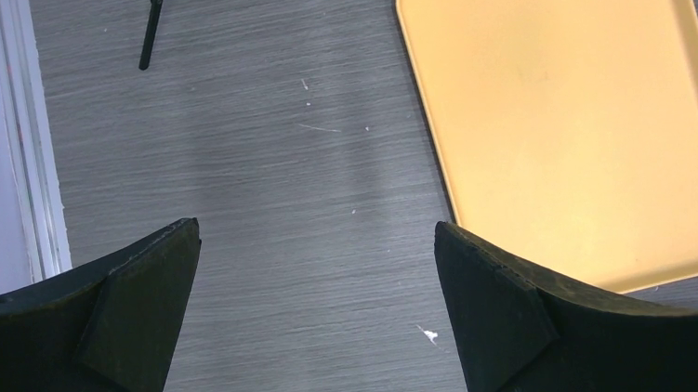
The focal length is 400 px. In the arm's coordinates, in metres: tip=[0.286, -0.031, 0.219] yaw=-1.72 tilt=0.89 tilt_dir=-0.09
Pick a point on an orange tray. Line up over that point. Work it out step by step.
Orange tray: pixel (556, 46)
Where the gripper would land: (336, 204)
Error right in the image ≈ 0.183 m
Error up in the image ≈ 0.132 m
Image right, in the arm's axes = (cos(yaw), sin(yaw)) = (cos(-1.72), sin(-1.72)) = (-0.149, -0.989)
Image up, in the arm's axes = (-sin(yaw), cos(yaw)) = (0.989, -0.149)
Move = error right × image right + error up × image up = 0.183 × (-0.149, -0.989) + 0.132 × (0.989, -0.149) = (0.103, -0.201) m
Target = tip + move = (0.286, -0.031) + (0.103, -0.201) = (0.389, -0.232) m
Distance to move = √(0.103² + (-0.201)²) = 0.226 m
Lined up to begin with (within 0.02 m)? 0.226 ≥ 0.02, so no
